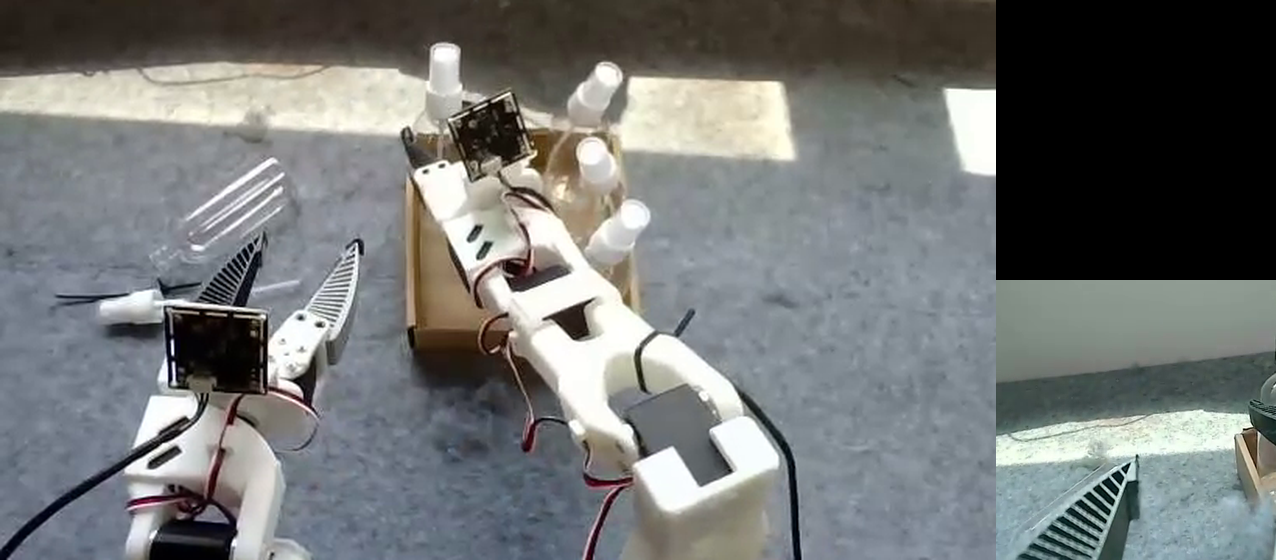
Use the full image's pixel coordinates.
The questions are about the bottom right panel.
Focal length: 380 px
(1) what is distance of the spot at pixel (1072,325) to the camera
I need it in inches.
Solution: Roughly 18 inches from the viewpoint.
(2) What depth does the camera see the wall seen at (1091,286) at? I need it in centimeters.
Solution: The camera is 43 centimeters from the wall seen at (1091,286).
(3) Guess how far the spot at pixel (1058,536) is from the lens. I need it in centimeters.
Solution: 10 centimeters or so.
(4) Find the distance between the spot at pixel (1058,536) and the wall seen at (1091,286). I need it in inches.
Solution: 15 inches or so.
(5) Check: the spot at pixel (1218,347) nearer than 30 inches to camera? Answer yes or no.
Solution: Yes
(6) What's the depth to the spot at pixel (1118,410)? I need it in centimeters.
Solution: Somewhere near 42 centimeters.
